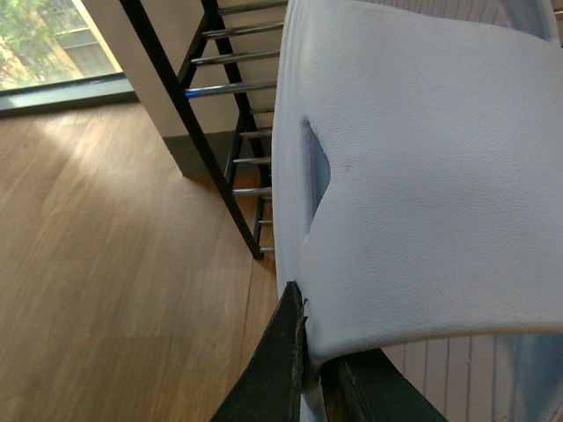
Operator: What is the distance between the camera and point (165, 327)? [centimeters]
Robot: 63.2 centimeters.
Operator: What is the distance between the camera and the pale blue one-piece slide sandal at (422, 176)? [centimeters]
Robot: 6.8 centimeters.
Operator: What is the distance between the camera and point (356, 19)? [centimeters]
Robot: 9.8 centimeters.
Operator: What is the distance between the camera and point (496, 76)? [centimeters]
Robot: 8.4 centimeters.
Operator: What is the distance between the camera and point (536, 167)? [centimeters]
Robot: 6.9 centimeters.
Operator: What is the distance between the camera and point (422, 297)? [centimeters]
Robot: 6.1 centimeters.
